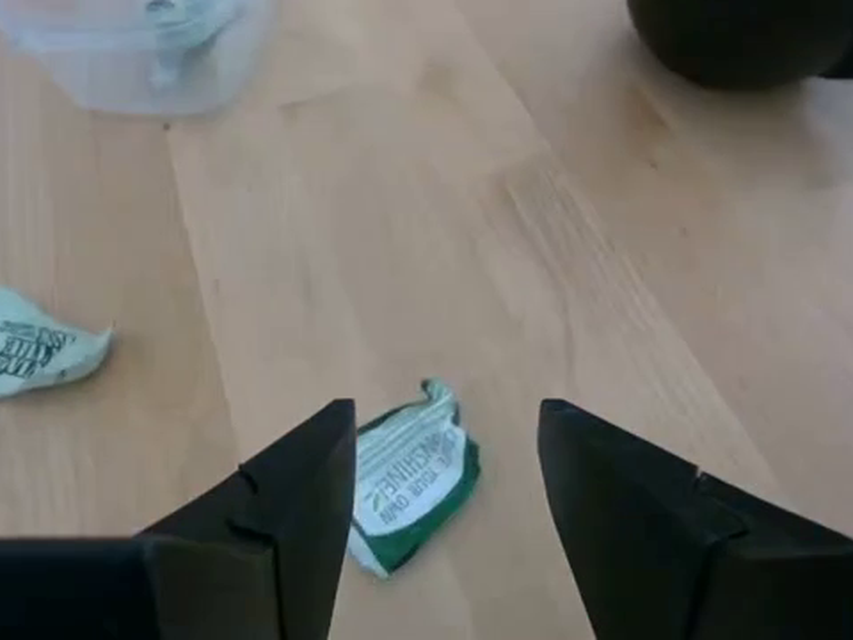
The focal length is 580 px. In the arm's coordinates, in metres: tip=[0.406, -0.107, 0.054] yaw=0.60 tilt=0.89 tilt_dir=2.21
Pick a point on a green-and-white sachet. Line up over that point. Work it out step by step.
Green-and-white sachet: at (414, 484)
Where the gripper would land: (440, 492)
Error right in the picture ≈ -0.007 m
Error up in the picture ≈ 0.002 m
Picture right, in the arm's axes = (cos(yaw), sin(yaw)) = (cos(0.60), sin(0.60)) = (0.825, 0.565)
Picture up, in the arm's axes = (-sin(yaw), cos(yaw)) = (-0.565, 0.825)
Move = error right × picture right + error up × picture up = -0.007 × (0.825, 0.565) + 0.002 × (-0.565, 0.825) = (-0.007, -0.002) m
Target = tip + move = (0.406, -0.107) + (-0.007, -0.002) = (0.399, -0.109) m
Distance to move = √((-0.007)² + (-0.002)²) = 0.007 m
Lined up already (within 0.02 m)? 0.007 < 0.02, so yes
